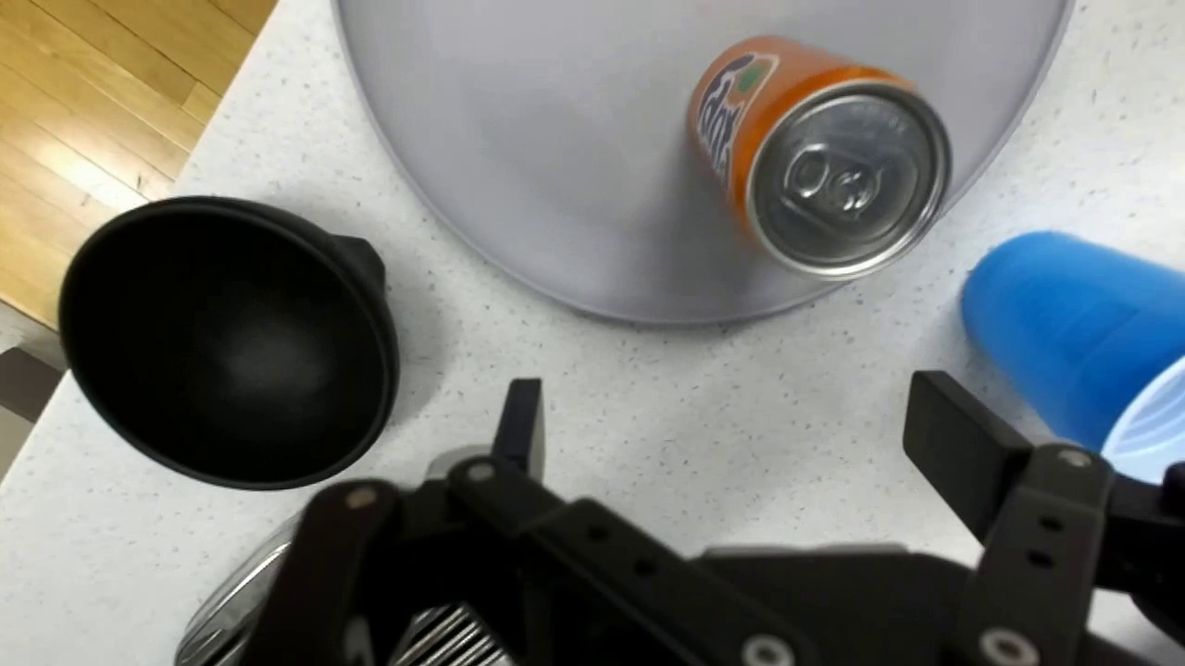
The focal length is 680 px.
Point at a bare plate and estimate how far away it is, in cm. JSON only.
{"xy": [529, 91], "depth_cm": 26.6}
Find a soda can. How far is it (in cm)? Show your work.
Location: (817, 128)
Endpoints: (781, 262), (846, 59)
Apparent size = sqrt((846 - 781)**2 + (262 - 59)**2) = 213 px
Real size ~ 5.4 cm
Depth = focal length * real size / apparent size = 680 * 5.4 / 213 = 17.2 cm
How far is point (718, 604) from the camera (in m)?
0.077
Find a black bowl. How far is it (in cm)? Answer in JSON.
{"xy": [228, 329], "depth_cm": 29.1}
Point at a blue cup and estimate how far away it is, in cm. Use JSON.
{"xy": [1071, 306], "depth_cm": 24.1}
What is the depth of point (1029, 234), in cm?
29.0
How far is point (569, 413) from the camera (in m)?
0.333
